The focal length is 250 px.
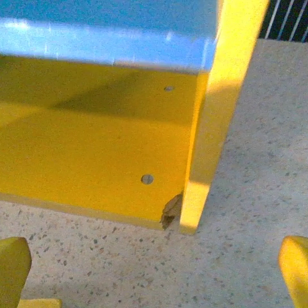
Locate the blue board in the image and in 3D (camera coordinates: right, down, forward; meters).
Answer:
(72, 38), at (-0.029, -0.041, 0.089)

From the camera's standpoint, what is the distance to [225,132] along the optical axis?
0.356 feet

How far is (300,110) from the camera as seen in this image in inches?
11.23

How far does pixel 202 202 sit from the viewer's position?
15.2 centimetres

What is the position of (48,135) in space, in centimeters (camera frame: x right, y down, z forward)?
(-10.1, -1.7, 23.8)

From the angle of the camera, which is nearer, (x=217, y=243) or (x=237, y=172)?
(x=217, y=243)

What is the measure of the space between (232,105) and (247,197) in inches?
5.12

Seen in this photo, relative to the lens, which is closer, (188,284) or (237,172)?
(188,284)

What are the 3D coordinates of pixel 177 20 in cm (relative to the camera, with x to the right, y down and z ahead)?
(0.8, -4.8, 9.0)

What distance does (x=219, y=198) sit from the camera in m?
0.20

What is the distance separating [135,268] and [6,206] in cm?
11.4

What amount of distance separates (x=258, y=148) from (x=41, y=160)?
202 mm

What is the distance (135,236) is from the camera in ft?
0.60

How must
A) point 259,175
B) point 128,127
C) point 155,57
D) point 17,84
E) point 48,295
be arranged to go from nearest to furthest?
point 155,57, point 48,295, point 259,175, point 128,127, point 17,84

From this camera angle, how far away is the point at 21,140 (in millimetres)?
234

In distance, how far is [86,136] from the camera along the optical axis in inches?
9.31

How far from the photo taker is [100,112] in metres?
0.26
